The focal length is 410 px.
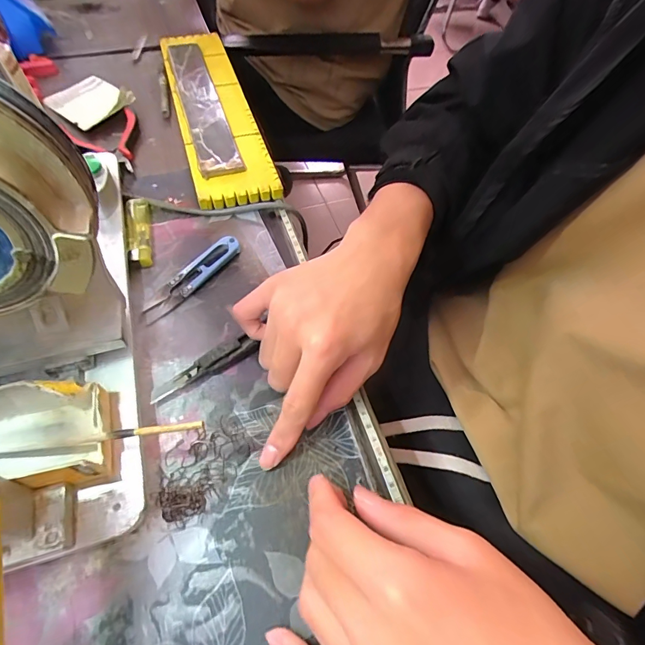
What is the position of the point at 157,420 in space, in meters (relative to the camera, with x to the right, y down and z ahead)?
(-0.111, 0.066, 0.276)

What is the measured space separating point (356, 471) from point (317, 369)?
7.6cm

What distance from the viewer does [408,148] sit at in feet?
1.100

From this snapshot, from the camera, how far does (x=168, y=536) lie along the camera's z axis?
23.9 centimetres

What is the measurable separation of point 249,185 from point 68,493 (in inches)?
11.35

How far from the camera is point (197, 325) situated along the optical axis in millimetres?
320

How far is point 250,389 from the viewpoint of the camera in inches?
11.52

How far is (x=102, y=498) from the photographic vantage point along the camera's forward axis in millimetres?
230

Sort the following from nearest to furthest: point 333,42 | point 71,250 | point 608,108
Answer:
point 71,250 → point 608,108 → point 333,42

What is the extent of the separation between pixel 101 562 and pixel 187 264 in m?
0.218

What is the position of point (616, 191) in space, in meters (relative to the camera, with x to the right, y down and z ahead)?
(0.177, -0.079, 0.247)

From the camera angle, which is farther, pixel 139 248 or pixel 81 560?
pixel 139 248

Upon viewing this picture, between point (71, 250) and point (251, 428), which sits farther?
point (251, 428)

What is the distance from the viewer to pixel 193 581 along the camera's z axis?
0.228 meters

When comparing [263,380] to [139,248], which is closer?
[263,380]

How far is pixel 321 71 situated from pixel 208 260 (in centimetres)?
52.5

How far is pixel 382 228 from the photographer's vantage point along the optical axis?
0.935 feet

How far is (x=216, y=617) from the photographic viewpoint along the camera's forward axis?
22.0 cm

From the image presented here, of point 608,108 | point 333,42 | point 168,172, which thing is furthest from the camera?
point 333,42

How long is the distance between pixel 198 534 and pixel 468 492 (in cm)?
22.9

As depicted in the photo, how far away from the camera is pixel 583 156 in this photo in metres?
0.245

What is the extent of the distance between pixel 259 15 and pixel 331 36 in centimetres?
12.8

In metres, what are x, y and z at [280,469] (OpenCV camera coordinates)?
(-0.027, 0.094, 0.262)
